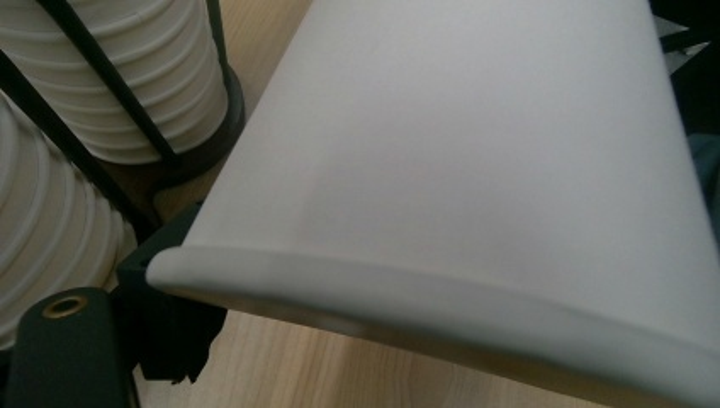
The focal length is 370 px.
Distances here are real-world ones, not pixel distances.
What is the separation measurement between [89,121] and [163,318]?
0.492 ft

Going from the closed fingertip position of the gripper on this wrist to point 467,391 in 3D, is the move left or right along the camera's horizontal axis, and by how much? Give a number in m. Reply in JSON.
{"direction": "right", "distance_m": 0.045}

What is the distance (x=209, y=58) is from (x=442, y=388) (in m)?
0.203

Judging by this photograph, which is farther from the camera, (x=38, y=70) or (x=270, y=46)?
(x=270, y=46)

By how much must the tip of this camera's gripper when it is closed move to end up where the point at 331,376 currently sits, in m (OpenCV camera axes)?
(-0.024, 0.082, 0.068)

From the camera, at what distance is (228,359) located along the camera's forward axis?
0.177 meters

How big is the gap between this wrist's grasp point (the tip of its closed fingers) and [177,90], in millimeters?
124

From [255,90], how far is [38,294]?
0.544ft

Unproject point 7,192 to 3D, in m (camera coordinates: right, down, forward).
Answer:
(-0.098, -0.003, 0.102)

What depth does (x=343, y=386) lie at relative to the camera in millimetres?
179

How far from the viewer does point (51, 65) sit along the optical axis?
0.136m

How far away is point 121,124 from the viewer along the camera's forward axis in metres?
0.170

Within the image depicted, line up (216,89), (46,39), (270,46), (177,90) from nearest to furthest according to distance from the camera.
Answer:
(46,39) → (177,90) → (216,89) → (270,46)

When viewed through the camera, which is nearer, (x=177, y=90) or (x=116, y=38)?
(x=116, y=38)

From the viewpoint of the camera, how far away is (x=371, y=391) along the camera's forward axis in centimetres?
17.9

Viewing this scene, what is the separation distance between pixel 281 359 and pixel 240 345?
0.069ft

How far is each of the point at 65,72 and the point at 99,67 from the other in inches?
0.72

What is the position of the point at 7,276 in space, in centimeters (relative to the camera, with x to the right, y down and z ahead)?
(-10.6, 2.2, 11.0)

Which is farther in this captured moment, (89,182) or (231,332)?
(231,332)

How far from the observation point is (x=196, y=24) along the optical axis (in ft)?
0.543

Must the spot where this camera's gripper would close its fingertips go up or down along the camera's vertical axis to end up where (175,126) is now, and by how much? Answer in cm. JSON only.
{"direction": "up", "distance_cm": 4.1}

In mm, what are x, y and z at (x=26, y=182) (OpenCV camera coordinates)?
(-100, -6, 109)

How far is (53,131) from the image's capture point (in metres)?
0.119

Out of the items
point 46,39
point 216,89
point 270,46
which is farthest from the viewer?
point 270,46

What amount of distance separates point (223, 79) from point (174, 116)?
49 millimetres

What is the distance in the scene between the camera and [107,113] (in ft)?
0.529

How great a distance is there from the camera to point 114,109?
6.31 inches
